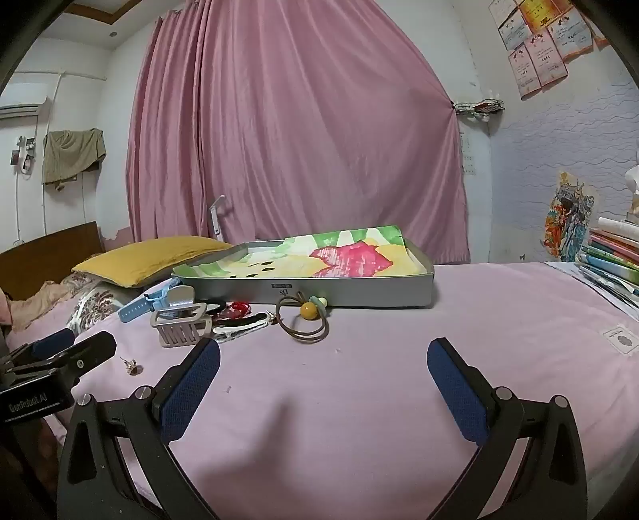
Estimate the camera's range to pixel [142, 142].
136.0 centimetres
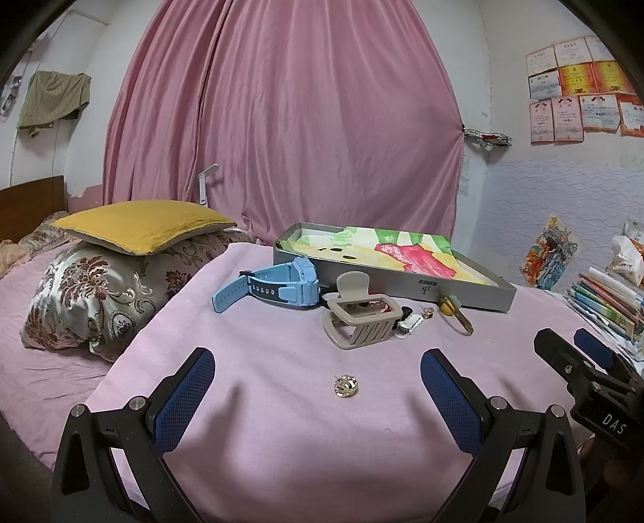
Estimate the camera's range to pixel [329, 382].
15.1 centimetres
